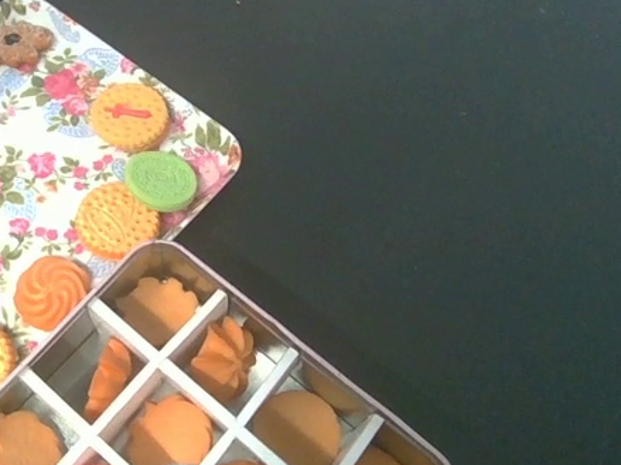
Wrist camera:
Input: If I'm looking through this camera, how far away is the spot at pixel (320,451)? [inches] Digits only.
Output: 11.9
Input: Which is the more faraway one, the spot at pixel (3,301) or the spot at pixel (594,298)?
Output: spot at pixel (594,298)
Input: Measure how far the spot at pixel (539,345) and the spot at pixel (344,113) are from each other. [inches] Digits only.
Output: 7.2
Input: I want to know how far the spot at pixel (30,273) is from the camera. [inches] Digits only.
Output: 12.4
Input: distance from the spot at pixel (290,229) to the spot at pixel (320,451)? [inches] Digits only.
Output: 5.0
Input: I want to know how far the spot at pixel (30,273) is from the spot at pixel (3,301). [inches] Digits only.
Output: 0.9
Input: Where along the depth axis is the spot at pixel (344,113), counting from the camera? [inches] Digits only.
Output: 16.5
